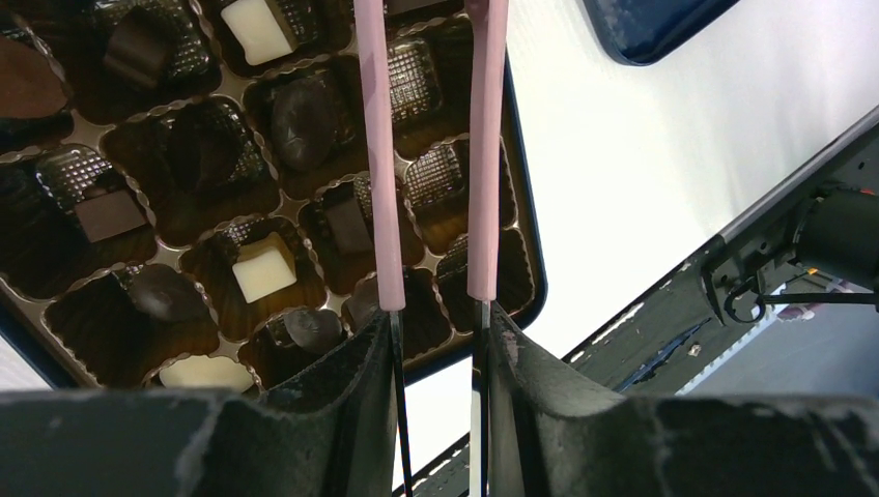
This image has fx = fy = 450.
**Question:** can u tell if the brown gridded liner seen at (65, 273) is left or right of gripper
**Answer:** Left.

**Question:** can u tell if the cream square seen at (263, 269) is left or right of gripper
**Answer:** Left.

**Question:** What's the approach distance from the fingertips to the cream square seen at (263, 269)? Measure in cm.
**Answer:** 2.7 cm.

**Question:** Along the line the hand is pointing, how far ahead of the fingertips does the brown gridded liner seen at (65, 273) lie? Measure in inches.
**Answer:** 0.4 in.

